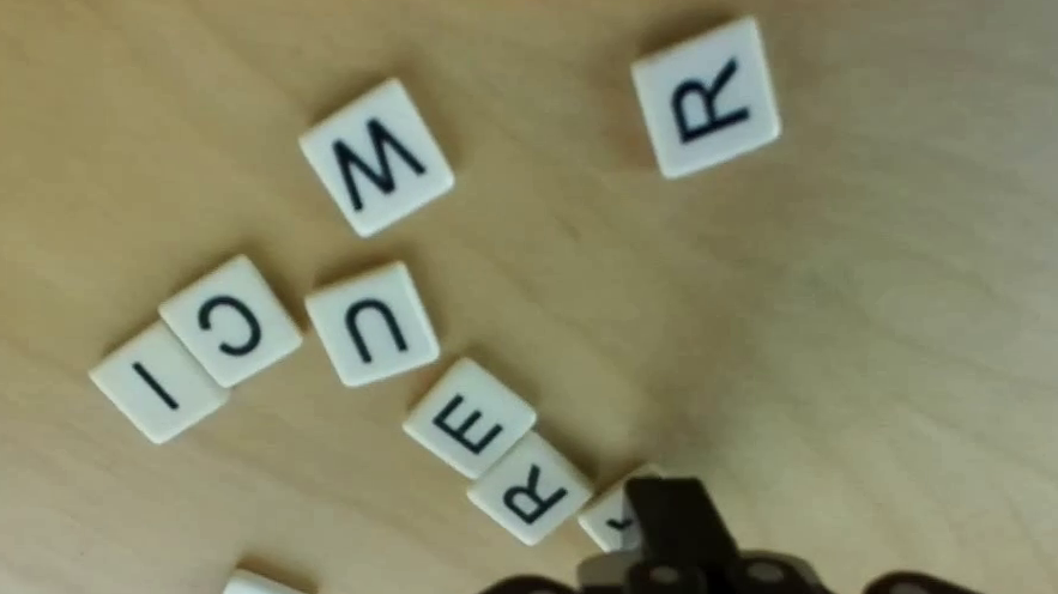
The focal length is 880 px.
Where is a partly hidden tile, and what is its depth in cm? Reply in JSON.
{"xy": [151, 379], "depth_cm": 15.9}
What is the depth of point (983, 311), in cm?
15.4
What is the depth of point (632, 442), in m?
0.168
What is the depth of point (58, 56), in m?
0.137
